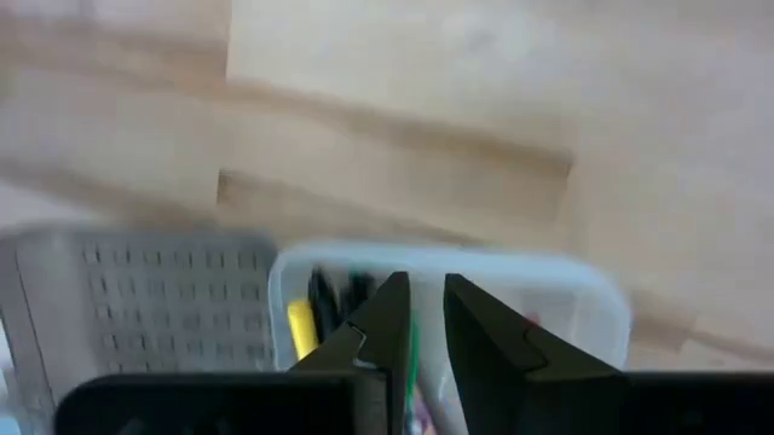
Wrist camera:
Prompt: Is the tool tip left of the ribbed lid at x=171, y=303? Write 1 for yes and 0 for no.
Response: 0

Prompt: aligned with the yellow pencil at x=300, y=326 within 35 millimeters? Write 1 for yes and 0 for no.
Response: 0

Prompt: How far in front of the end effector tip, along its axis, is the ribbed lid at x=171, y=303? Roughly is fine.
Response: 3 inches

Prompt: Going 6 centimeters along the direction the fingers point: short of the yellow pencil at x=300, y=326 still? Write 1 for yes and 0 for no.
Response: 0

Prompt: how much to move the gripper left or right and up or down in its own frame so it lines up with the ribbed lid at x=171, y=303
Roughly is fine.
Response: 5 inches to the left / 2 inches down

